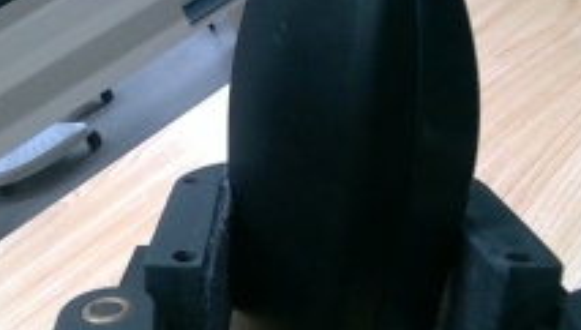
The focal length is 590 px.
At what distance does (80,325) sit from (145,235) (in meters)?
0.40

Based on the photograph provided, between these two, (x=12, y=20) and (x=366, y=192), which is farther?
(x=12, y=20)

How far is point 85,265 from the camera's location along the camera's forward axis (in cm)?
45.5

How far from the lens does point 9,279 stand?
476mm

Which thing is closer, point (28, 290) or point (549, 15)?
point (28, 290)

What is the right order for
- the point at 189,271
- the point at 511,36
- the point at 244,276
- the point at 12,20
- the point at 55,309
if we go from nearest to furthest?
the point at 189,271, the point at 244,276, the point at 55,309, the point at 511,36, the point at 12,20

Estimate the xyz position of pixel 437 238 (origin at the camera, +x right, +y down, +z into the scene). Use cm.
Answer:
(1.9, 1.0, 7.9)

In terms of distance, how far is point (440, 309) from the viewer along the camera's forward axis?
0.09m

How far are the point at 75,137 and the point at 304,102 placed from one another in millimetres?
1955

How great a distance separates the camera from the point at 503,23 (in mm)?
527

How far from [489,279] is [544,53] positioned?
44.0cm

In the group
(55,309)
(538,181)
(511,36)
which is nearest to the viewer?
(538,181)

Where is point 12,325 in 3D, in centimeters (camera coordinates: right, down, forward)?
(-20.9, 12.0, 42.8)

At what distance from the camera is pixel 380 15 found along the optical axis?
0.07 metres

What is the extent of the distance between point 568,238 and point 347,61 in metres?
0.29

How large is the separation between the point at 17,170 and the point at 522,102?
5.669 feet

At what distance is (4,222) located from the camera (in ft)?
5.72

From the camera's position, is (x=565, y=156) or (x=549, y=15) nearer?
(x=565, y=156)

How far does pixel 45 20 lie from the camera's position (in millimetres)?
1386

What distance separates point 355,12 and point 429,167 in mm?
21

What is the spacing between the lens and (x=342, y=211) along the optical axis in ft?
0.25

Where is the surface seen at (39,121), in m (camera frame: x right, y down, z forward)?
(-0.635, -0.110, 1.461)

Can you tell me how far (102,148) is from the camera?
74.51 inches
